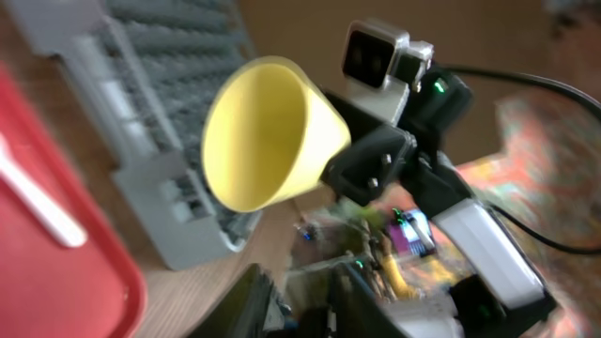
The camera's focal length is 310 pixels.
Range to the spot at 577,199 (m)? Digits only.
2.582

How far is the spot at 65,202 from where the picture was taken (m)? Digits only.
0.318

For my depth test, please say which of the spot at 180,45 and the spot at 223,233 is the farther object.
spot at 180,45

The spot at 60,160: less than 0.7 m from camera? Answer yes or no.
yes

